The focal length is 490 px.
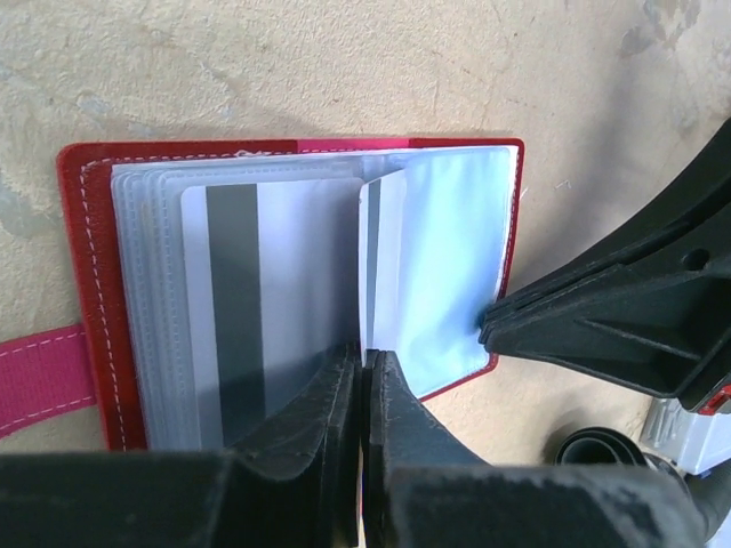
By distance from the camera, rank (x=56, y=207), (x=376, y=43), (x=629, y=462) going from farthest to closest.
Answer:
(x=629, y=462)
(x=376, y=43)
(x=56, y=207)

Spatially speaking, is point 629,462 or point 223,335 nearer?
point 223,335

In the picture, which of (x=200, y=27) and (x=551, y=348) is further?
(x=551, y=348)

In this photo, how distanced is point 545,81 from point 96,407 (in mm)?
199

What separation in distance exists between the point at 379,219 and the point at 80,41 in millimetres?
86

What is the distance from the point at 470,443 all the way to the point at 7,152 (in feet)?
0.691

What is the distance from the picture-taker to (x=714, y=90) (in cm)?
31.6

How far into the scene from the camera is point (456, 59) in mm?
170

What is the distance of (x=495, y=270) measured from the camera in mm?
202

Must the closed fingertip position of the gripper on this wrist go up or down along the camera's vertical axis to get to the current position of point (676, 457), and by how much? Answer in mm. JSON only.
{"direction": "down", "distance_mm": 118}

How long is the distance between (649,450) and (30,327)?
439mm

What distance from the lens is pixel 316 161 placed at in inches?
5.53

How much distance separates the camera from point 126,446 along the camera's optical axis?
127mm

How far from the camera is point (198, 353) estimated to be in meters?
0.126

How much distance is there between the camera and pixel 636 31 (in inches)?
9.36

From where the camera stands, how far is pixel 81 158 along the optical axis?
10.8cm

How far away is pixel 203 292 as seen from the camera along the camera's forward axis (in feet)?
0.404

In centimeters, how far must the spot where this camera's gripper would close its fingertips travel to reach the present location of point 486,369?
9.2

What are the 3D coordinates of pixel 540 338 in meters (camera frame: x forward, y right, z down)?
(0.191, 0.070, 0.026)

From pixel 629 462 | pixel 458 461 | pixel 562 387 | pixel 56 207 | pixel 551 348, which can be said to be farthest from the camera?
pixel 562 387

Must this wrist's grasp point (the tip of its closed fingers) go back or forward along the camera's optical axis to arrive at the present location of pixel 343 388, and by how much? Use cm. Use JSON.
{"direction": "back", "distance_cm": 4.3}

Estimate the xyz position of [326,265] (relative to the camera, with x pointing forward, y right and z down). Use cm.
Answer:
(14.4, -1.1, -0.2)

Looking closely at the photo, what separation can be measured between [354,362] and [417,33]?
0.107 metres

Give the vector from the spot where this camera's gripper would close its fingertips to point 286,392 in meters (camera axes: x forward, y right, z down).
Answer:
(-0.004, -0.023, 0.009)

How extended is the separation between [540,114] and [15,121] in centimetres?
18.3

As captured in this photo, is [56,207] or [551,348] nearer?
[56,207]

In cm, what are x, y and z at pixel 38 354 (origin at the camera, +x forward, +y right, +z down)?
(11.3, -7.3, 1.8)
